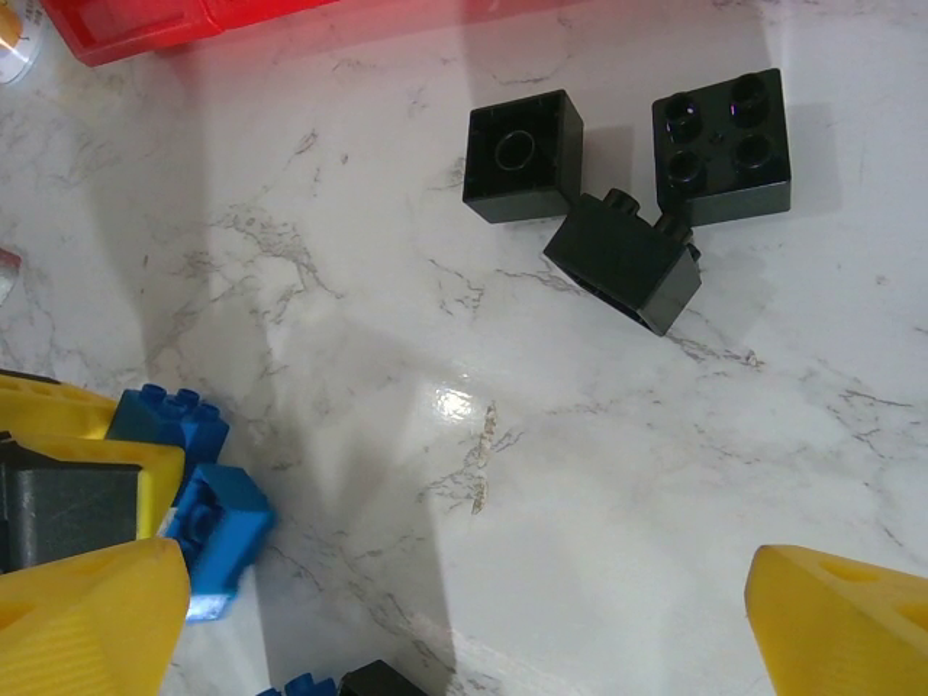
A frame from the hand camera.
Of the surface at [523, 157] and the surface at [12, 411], the surface at [523, 157] is lower.
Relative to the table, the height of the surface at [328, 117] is 0 millimeters.
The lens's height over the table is 167 millimeters.
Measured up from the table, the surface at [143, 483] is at 48 millimeters.
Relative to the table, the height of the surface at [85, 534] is 61 millimeters.
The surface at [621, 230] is 31 millimeters above the table.
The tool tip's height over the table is 80 millimeters.
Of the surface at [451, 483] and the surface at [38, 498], the surface at [38, 498] is higher.
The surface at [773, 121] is 19 millimeters above the table.
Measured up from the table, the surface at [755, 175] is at 20 millimeters.
